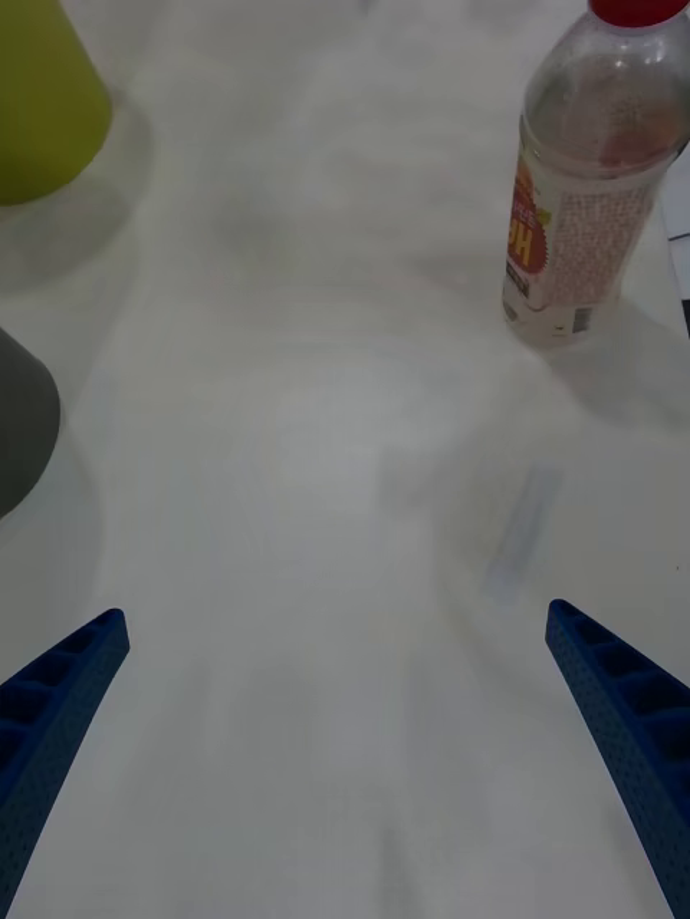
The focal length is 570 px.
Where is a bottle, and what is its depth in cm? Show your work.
Pixel: (584, 185)
Edges: (516, 164), (663, 178)
Size in the image = √((663 - 516)² + (178 - 164)²) = 148 px
True size ≈ 6.0 cm
Distance from the camera = focal length × true size / size in the image = 570 × 6.0 / 148 = 23.1 cm
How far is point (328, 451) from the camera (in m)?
0.366
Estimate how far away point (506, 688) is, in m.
0.305
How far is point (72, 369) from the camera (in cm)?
42.8
